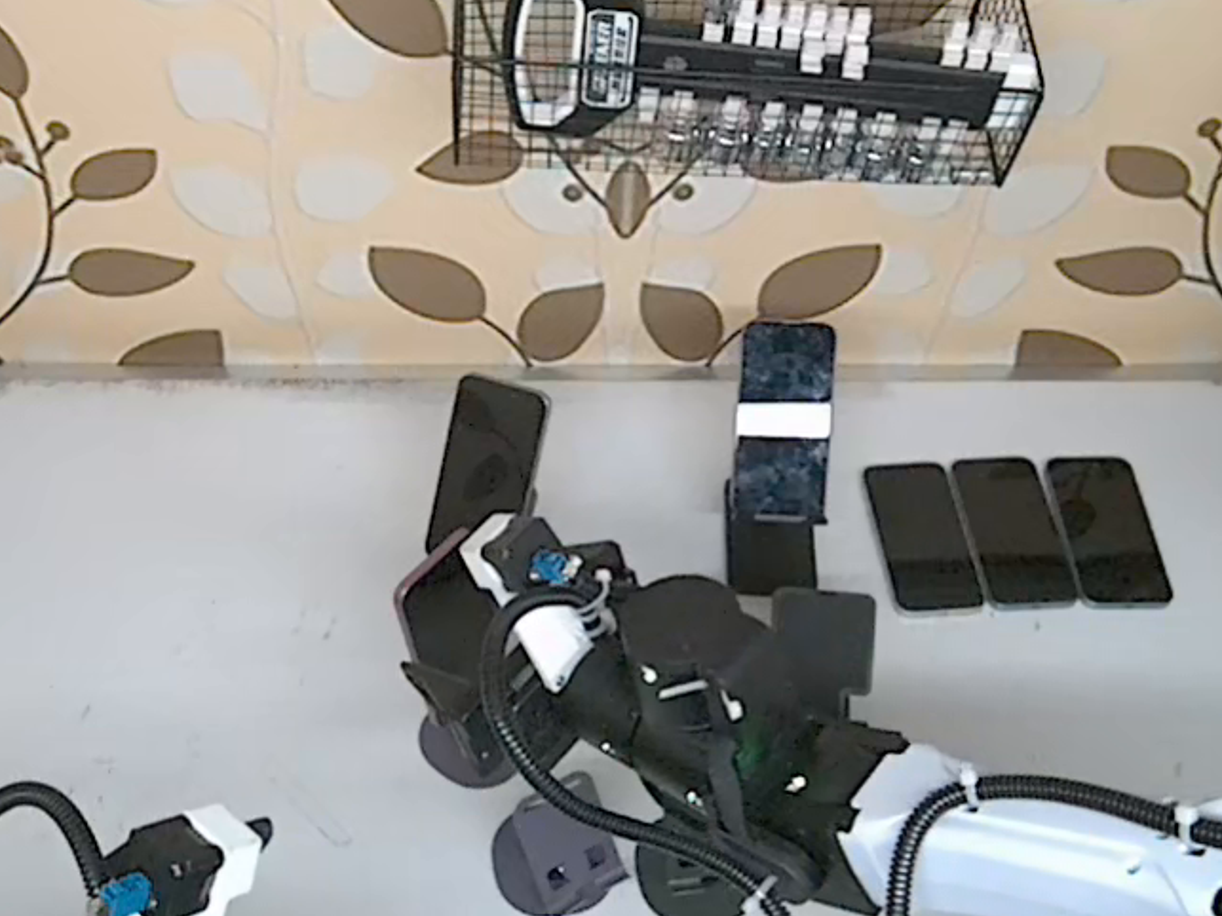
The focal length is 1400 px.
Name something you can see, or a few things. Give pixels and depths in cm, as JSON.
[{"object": "green front left phone", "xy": [1017, 550], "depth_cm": 110.5}, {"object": "front right black phone", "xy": [922, 521], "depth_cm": 112.9}, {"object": "purple round stand", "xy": [447, 747], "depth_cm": 99.5}, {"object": "back right phone", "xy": [789, 369], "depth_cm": 103.0}]
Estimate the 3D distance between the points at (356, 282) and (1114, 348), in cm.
67.4
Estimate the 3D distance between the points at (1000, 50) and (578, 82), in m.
0.26
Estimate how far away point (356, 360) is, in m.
1.26
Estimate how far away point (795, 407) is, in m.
1.03
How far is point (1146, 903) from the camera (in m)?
0.51
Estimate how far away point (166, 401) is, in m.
1.22
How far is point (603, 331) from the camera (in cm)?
124.5
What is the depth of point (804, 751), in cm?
68.2
